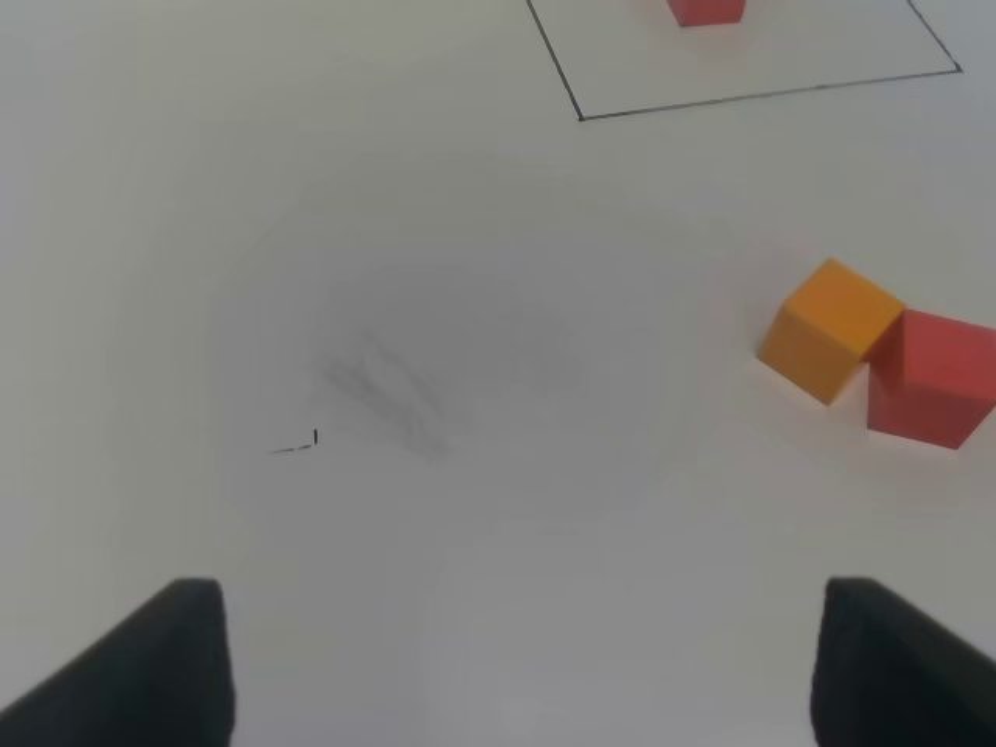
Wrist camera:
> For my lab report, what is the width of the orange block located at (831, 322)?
Looks like 3.9 cm.
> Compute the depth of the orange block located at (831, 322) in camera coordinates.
Around 38.5 cm.
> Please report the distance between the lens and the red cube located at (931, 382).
The depth is 37.7 cm.
